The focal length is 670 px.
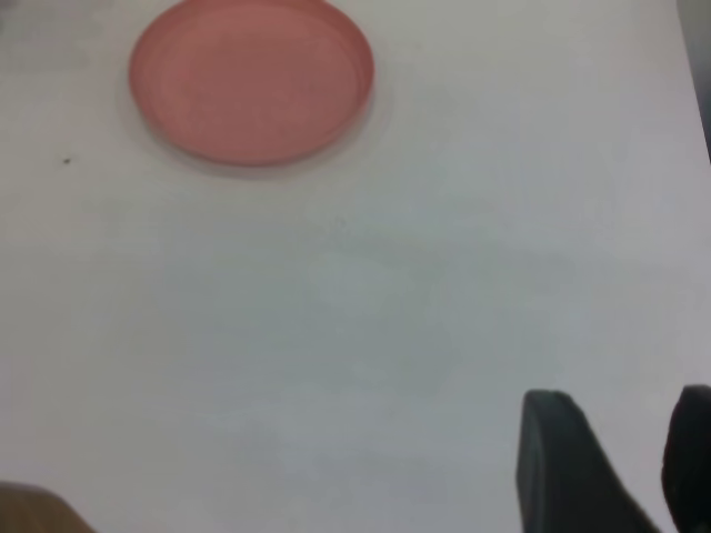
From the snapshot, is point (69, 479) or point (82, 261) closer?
point (69, 479)

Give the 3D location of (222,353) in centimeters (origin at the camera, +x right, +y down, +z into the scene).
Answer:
(-8.5, 5.5, 45.3)

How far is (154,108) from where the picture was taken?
0.56m

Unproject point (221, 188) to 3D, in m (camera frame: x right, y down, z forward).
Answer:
(-0.099, -0.065, 0.524)

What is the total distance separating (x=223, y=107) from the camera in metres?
0.56

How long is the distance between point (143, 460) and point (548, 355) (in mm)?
271

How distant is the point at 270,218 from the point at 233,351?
4.40 inches

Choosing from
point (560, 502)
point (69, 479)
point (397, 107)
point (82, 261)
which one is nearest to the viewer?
point (560, 502)

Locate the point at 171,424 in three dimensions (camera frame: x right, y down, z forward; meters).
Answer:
(-0.112, 0.096, 0.427)

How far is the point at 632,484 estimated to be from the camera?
1.376ft

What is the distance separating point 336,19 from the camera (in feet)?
2.01

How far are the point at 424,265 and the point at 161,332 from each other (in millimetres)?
191

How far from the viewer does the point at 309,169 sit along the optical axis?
537 mm

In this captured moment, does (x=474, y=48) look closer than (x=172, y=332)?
No

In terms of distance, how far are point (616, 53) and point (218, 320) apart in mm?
433

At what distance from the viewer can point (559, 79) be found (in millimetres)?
600

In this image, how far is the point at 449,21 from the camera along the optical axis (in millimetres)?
633

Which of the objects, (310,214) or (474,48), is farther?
(474,48)

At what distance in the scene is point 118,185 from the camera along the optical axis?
52.1cm

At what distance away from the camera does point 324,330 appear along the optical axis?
46.5 cm

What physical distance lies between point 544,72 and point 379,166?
0.609ft

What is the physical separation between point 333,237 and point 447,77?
0.20m

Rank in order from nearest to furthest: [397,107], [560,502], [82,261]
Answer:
[560,502], [82,261], [397,107]
